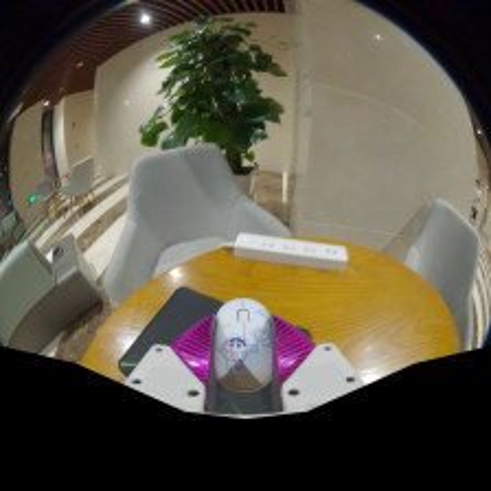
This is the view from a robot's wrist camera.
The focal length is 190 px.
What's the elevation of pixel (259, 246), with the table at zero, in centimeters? 2.7
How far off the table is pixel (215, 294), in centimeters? 0.0
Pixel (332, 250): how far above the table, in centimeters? 3.0
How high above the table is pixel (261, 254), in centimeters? 1.6
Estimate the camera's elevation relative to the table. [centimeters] 27.2
